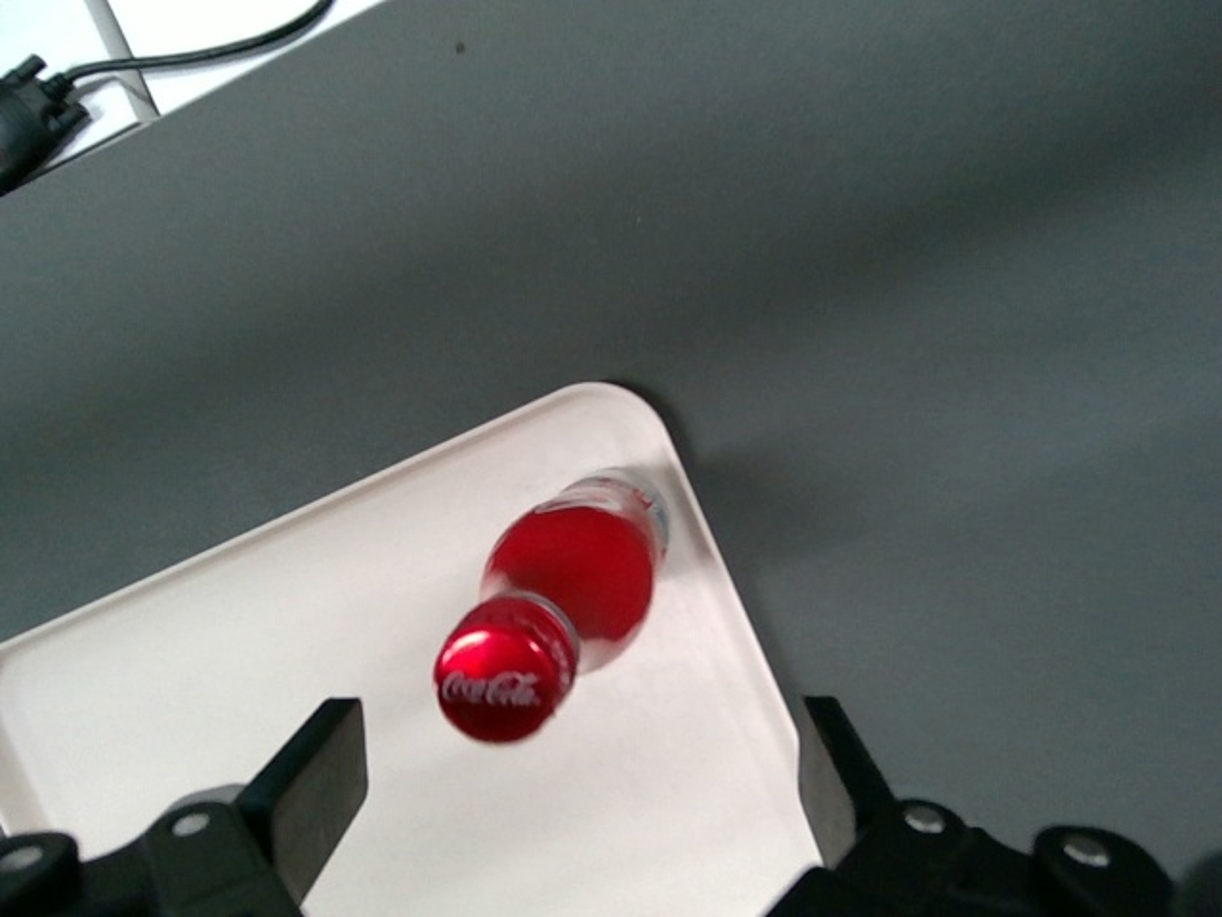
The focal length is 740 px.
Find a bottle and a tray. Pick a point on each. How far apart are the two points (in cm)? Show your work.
Bottle: pixel (569, 572), depth ~ 19.8 cm
Tray: pixel (652, 801), depth ~ 34.3 cm
Difference in the image plane ~ 13.3 cm
Depth difference = 34.3 - 19.8 = 14.5 cm
Distance = sqrt(difference in the image plane**2 + depth difference**2) = sqrt(13.3**2 + 14.5**2) = 19.7 cm
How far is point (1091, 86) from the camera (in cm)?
30.8
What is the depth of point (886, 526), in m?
0.33
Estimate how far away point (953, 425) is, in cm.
32.1
